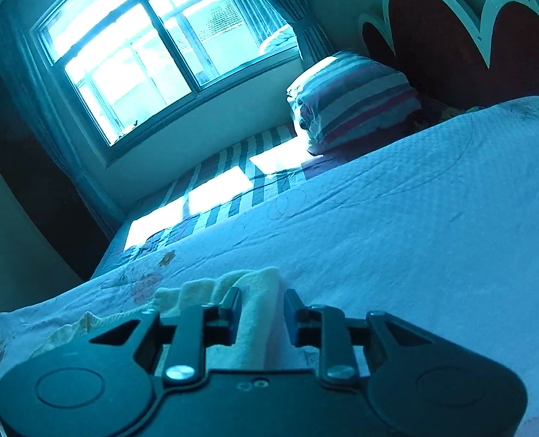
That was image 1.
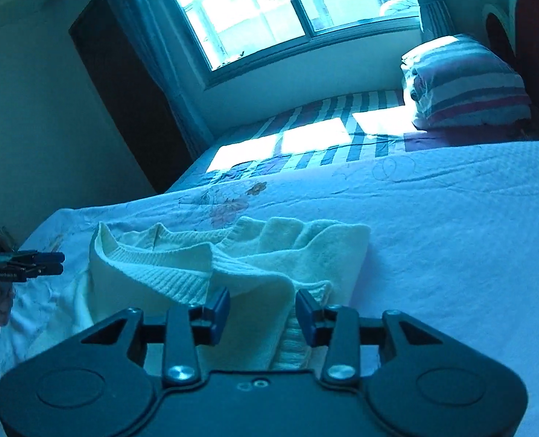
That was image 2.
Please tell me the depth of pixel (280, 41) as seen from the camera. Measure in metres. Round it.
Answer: 1.6 m
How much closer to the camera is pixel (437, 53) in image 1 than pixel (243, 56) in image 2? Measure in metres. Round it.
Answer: 1.0 m
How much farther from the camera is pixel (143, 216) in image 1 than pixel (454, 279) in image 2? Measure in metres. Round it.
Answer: 1.4 m
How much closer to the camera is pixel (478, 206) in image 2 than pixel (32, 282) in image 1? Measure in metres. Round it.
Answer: 1.6 m
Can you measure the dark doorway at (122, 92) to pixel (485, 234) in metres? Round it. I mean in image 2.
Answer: 2.7 m
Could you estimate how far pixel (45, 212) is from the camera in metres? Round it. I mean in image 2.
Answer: 1.8 m
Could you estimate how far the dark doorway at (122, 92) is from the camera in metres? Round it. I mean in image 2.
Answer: 2.1 m
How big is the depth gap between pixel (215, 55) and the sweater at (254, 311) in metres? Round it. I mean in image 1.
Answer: 2.2 m
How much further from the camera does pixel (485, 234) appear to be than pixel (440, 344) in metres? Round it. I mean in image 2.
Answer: 0.1 m
